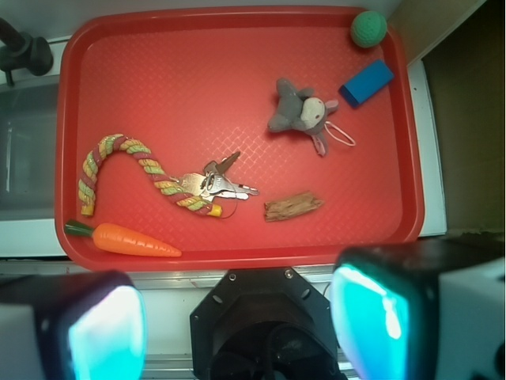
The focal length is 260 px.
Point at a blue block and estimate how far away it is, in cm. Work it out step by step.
Position in the image: (375, 77)
Edge pixels: (359, 73), (374, 93)
Span in the image = √((374 - 359)² + (93 - 73)²) = 25 px
Physical span ≈ 3.1 cm
Distance = focal length × physical span / span in the image = 260 × 3.1 / 25 = 32.2 cm
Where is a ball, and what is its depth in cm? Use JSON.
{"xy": [368, 31], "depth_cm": 30.4}
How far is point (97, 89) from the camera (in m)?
0.321
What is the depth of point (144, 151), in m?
0.311
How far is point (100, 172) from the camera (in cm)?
31.2
